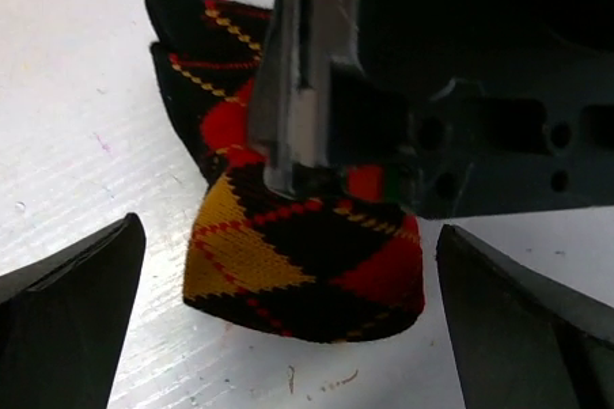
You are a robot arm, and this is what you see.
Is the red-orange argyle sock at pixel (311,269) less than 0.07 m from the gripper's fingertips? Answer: Yes
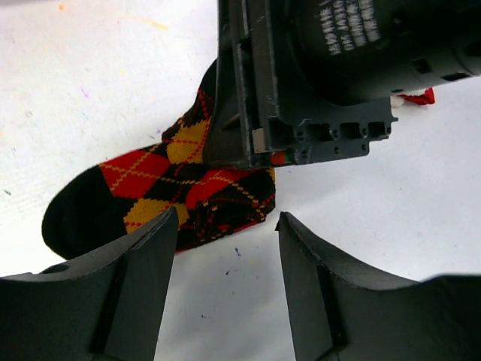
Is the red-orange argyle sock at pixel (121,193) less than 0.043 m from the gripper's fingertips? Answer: No
